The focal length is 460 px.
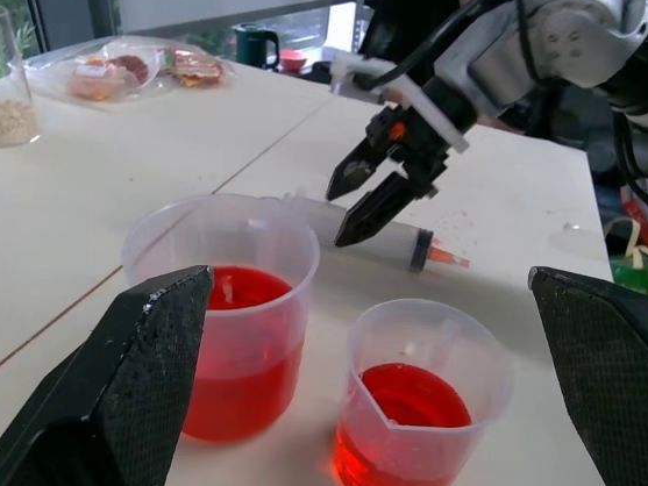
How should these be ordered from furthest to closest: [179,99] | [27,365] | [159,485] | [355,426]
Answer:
[179,99]
[27,365]
[355,426]
[159,485]

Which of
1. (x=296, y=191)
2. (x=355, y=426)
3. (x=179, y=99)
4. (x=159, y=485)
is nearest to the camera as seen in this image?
(x=159, y=485)

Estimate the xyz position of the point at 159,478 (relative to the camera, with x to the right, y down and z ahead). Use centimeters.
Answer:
(-2.6, 3.7, 7.2)

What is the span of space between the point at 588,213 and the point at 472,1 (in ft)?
1.101

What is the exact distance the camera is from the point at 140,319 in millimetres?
70

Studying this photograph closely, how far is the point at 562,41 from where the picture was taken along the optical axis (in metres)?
0.271

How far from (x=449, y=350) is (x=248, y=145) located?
379 millimetres

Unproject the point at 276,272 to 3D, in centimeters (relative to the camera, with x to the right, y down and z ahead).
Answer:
(-2.8, 1.8, 27.0)

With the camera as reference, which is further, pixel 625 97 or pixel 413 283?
pixel 413 283

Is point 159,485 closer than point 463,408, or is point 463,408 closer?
point 159,485

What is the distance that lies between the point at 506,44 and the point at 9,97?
1.516 ft

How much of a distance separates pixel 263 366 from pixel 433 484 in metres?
0.098

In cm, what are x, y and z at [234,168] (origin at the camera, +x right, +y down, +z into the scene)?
(-9.6, -8.0, 49.4)

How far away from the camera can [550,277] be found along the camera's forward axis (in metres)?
0.092

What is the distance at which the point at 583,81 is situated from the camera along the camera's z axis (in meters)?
0.286

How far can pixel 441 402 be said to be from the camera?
235 millimetres

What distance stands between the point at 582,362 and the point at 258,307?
5.54 inches

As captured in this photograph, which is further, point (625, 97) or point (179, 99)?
point (179, 99)

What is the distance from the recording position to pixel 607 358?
0.072m

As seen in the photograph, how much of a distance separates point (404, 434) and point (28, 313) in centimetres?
25.9

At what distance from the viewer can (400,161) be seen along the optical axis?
32.5cm

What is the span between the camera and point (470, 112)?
30.6 cm

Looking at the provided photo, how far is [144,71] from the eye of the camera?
614 mm
